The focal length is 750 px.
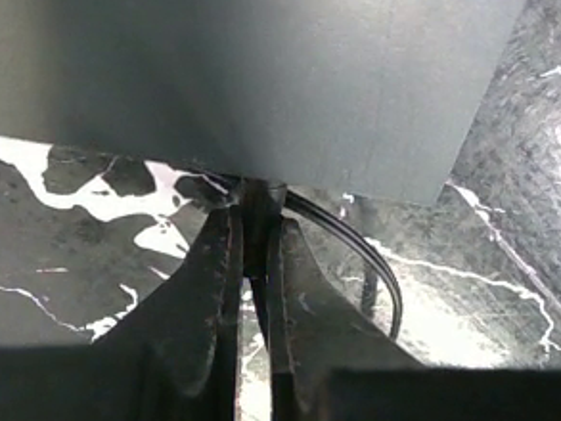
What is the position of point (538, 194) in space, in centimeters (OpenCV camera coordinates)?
(5.7, -0.4, 16.5)

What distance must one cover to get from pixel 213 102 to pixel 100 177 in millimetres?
46

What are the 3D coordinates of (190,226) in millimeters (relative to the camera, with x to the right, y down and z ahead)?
(-19, 3, 158)

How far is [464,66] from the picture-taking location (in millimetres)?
115

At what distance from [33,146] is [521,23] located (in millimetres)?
97

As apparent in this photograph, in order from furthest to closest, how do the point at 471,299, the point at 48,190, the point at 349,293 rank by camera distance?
the point at 471,299
the point at 48,190
the point at 349,293

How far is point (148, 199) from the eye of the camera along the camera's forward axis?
15.3 cm

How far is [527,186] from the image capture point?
16.4 centimetres

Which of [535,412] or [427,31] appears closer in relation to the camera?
[535,412]

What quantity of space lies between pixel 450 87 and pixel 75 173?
7.5 cm

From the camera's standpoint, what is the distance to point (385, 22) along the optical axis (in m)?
0.109

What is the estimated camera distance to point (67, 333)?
17.0 centimetres

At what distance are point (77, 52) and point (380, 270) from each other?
87mm

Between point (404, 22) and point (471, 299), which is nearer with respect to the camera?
point (404, 22)

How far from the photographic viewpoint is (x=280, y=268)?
11.5 centimetres

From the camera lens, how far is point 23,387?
3.8 cm

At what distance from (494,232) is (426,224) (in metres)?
0.017

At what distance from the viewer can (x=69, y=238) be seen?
0.510ft

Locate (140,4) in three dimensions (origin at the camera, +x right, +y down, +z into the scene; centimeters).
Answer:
(-1.9, -2.9, 10.1)

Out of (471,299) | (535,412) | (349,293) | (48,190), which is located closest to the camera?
(535,412)

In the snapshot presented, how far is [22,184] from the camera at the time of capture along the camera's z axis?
0.147 metres

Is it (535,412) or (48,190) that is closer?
(535,412)

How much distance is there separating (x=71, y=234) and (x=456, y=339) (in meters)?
0.096
